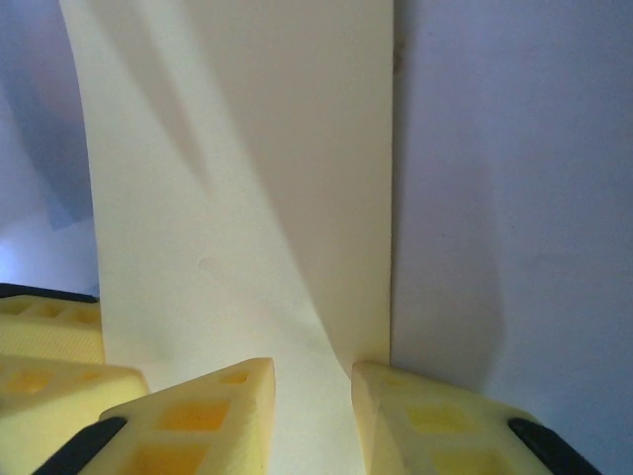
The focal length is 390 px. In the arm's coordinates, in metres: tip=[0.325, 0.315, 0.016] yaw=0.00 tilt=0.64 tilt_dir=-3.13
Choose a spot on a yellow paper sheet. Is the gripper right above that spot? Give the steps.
Yellow paper sheet: at (238, 114)
Spot straight below the gripper: (326, 370)
Offset right in the picture ≈ -0.023 m
Offset up in the picture ≈ 0.059 m
Picture right, in the arm's axes = (cos(yaw), sin(yaw)) = (cos(0.00), sin(0.00)) = (1.000, 0.000)
Picture up, in the arm's axes = (-sin(yaw), cos(yaw)) = (0.000, 1.000)
Move = offset right * picture right + offset up * picture up = -0.023 * (1.000, 0.000) + 0.059 * (0.000, 1.000) = (-0.023, 0.059) m
Goal = tip + move = (0.325, 0.315) + (-0.023, 0.059) = (0.302, 0.374) m
Length of the move = sqrt((-0.023)^2 + 0.059^2) = 0.063 m
Lined up (within 0.02 m)? 0.063 >= 0.02, so no
